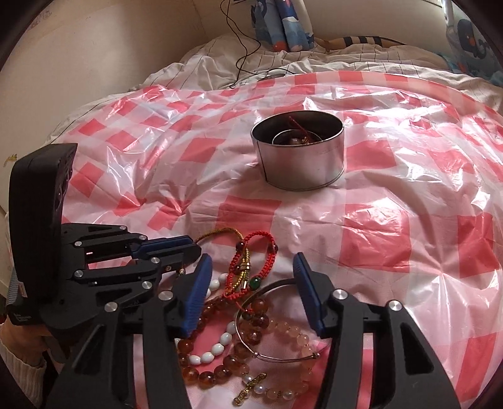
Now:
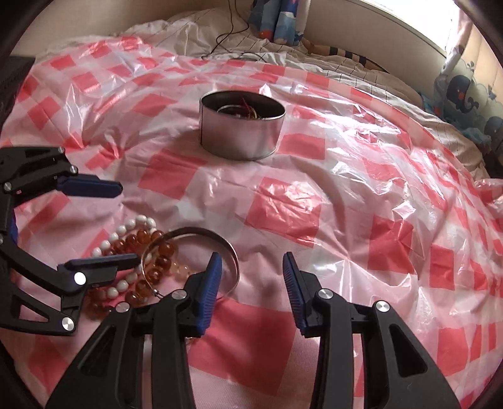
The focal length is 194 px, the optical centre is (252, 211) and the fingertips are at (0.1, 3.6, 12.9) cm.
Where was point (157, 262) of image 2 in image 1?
[254, 323]
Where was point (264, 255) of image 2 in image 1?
[365, 295]
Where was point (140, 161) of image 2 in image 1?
[207, 216]
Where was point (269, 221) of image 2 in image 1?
[363, 255]
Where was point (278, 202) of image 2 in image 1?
[367, 231]
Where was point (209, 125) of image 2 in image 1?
[269, 159]
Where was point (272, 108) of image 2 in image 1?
[330, 124]
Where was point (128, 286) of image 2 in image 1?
[223, 348]
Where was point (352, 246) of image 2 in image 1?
[443, 257]
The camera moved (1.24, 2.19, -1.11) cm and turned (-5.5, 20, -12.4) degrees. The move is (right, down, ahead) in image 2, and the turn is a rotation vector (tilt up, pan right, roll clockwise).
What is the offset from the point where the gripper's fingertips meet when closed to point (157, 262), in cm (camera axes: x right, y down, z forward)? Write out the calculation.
In image 1: (254, 323)
Lens distortion: too large to triangulate
Depth by eye ≈ 11.8 cm
Right of the camera ≈ -6.5 cm
Down from the camera ≈ 3.5 cm
Offset = (right, down, depth) - fingertips = (-6.5, 3.5, 11.8) - (0.1, 3.6, 12.9) = (-6.6, -0.1, -1.1) cm
Between the fingers? no
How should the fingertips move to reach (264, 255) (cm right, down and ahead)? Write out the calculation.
In image 1: (365, 295)
Lens distortion: too large to triangulate
Depth by eye ≈ 13.4 cm
Right of the camera = (x - centre x) × depth / focal length = (264 - 252) × 13.4 / 194 = 0.8 cm
Down from the camera = (y - centre y) × depth / focal length = (255 - 211) × 13.4 / 194 = 3.0 cm
Offset = (right, down, depth) - fingertips = (0.8, 3.0, 13.4) - (0.1, 3.6, 12.9) = (0.7, -0.6, 0.5) cm
Between the fingers? maybe
